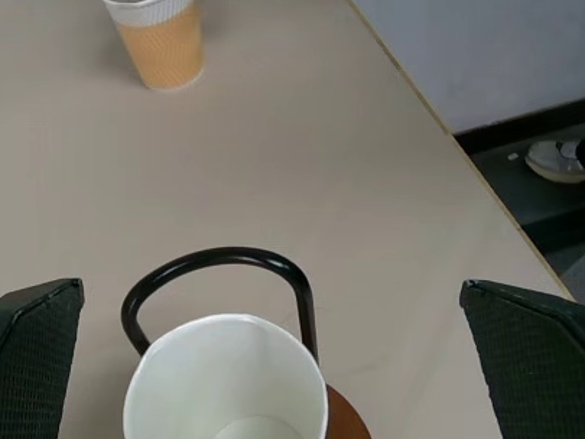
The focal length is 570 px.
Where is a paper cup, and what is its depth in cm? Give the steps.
Location: (156, 16)
Edges: (123, 39), (194, 4)
Apparent size = sqrt((194 - 123)^2 + (39 - 4)^2) = 79 px
True size ≈ 5.7 cm
Distance = focal length * true size / apparent size = 570 * 5.7 / 79 = 41.1 cm
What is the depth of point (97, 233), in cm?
37.1
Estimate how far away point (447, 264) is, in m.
0.311
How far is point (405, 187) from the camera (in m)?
0.346
